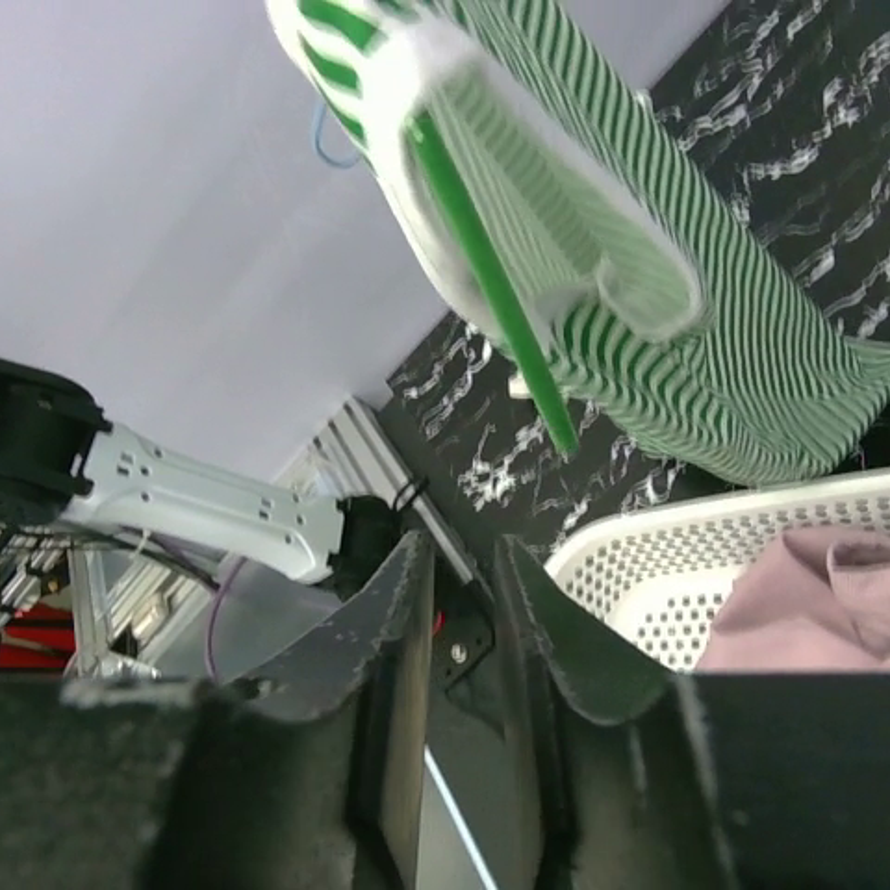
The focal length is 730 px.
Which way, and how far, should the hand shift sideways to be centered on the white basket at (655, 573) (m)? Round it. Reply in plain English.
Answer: From here, 0.15 m to the right.
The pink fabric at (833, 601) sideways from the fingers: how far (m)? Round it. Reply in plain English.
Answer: Roughly 0.22 m to the right for the pink fabric.
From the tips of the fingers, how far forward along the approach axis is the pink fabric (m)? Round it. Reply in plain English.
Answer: Approx. 0.12 m.
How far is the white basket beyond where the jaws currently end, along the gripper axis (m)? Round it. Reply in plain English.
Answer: That'd be 0.21 m.
